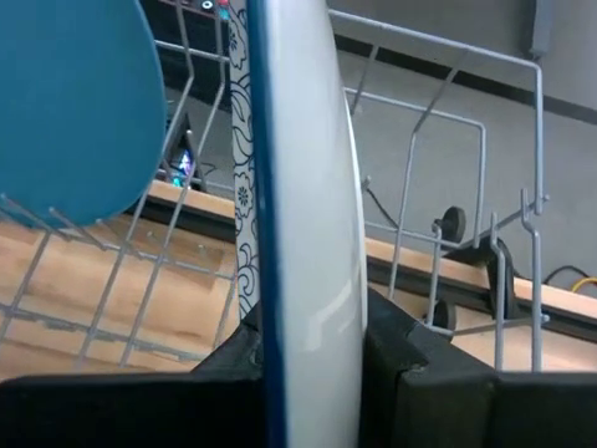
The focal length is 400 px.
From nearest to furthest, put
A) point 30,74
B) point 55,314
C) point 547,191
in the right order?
point 30,74 < point 55,314 < point 547,191

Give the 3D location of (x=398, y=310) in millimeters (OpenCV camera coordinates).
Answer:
(21, 18, 85)

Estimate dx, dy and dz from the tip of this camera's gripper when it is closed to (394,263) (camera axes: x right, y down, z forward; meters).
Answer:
(0.079, 0.018, 0.262)

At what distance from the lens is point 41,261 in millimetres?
366

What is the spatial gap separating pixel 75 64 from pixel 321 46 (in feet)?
0.758

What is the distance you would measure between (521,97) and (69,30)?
1.717m

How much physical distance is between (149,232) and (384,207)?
105.0cm

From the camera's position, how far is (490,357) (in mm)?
64

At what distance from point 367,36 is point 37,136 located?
1.559 meters

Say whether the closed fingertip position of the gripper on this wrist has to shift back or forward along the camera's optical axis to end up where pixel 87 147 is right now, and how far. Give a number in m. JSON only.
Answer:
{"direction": "forward", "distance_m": 0.169}

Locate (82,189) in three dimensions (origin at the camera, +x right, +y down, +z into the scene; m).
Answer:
(-0.163, -0.026, 0.302)

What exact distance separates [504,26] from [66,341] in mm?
1948

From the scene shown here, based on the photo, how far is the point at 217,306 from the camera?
0.366 metres

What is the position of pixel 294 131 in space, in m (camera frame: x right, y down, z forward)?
(-0.001, -0.015, 0.063)

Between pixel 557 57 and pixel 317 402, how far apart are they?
203.8 centimetres

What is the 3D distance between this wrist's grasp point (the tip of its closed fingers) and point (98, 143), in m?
0.232

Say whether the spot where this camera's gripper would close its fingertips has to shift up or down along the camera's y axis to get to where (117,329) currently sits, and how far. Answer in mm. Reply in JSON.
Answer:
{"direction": "down", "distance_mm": 75}

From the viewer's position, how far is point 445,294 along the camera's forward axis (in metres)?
0.371

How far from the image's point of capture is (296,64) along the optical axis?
0.213 ft

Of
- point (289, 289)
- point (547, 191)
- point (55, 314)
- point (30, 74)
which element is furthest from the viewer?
point (547, 191)

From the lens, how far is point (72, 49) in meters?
0.236

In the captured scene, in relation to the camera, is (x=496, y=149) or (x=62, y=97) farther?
(x=496, y=149)

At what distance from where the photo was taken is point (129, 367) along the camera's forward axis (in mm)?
342

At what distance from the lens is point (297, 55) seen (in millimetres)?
65

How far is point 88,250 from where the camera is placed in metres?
0.373

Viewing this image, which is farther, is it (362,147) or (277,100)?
(362,147)
